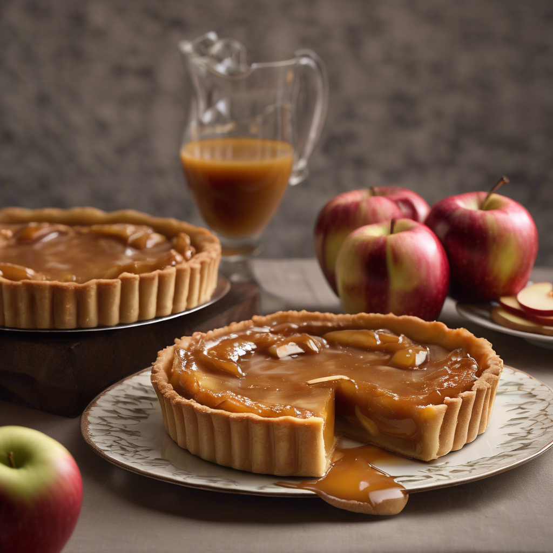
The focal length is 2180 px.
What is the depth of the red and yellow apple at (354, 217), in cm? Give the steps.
Edge pixels: (322, 272), (418, 194)
Real size ≈ 8.5 cm
Size in the image = sqrt((418 - 322)^2 + (272 - 194)^2) = 124 px
Distance from the camera = focal length * real size / size in the image = 2180 * 8.5 / 124 = 149.4 cm
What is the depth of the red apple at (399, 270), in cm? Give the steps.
Edge pixels: (335, 269), (450, 270)
Real size ≈ 7.5 cm
Size in the image = sqrt((450 - 335)^2 + (270 - 269)^2) = 115 px
Distance from the camera = focal length * real size / size in the image = 2180 * 7.5 / 115 = 142.2 cm
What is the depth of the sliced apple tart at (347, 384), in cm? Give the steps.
Edge pixels: (151, 380), (497, 391)
Real size ≈ 20.5 cm
Size in the image = sqrt((497 - 151)^2 + (391 - 380)^2) = 346 px
Distance from the camera = focal length * real size / size in the image = 2180 * 20.5 / 346 = 129.2 cm
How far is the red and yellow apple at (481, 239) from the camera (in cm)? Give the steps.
Edge pixels: (425, 222), (535, 223)
Real size ≈ 7.3 cm
Size in the image = sqrt((535 - 425)^2 + (223 - 222)^2) = 110 px
Distance from the camera = focal length * real size / size in the image = 2180 * 7.3 / 110 = 144.7 cm
